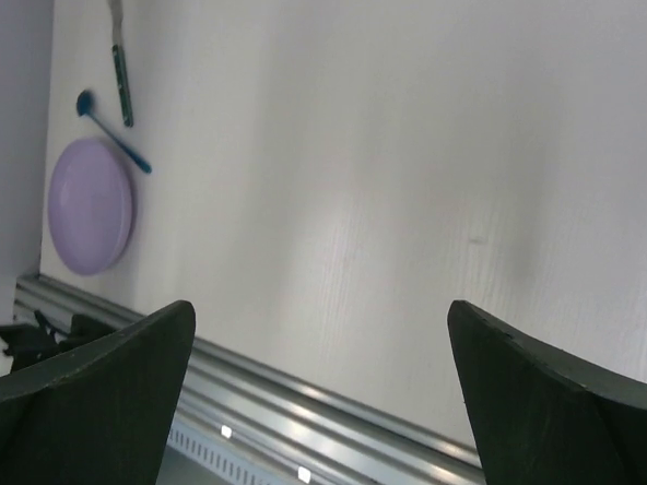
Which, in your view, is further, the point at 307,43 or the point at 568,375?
the point at 307,43

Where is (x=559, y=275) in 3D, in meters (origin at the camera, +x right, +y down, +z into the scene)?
(0.178, 0.025, 0.317)

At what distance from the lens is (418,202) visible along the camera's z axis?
0.374 metres

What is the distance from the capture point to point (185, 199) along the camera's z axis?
532 millimetres

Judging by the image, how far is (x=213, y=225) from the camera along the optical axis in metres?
0.507

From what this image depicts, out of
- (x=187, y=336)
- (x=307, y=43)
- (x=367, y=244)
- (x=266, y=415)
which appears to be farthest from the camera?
(x=266, y=415)

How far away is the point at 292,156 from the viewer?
44.3cm

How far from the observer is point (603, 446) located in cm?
6.6

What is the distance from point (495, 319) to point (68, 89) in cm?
75.8

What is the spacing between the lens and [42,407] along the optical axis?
2.74 inches

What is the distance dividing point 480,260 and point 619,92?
0.154 meters

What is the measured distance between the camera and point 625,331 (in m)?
0.295

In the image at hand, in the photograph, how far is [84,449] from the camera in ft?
0.268

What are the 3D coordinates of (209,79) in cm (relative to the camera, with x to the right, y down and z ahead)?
(-13.4, -19.2, 50.5)

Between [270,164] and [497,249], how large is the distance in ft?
0.806

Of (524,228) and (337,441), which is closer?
(524,228)

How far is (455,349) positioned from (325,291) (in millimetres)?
288

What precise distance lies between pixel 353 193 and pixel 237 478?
359mm

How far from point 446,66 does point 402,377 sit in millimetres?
275

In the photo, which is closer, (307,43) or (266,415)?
(307,43)

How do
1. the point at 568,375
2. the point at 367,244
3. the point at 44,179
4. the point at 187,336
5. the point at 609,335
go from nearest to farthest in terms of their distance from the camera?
the point at 568,375 → the point at 187,336 → the point at 609,335 → the point at 367,244 → the point at 44,179

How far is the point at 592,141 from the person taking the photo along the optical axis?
0.996 ft

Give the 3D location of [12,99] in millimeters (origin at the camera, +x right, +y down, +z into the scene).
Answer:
(-525, -241, 726)
